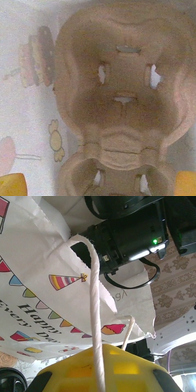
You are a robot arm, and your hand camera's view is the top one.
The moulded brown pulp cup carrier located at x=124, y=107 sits 186 millimetres from the camera.
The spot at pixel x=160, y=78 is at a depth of 186 millimetres.
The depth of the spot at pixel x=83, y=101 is 175 millimetres.
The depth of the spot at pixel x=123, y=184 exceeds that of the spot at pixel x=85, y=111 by 49 millimetres.
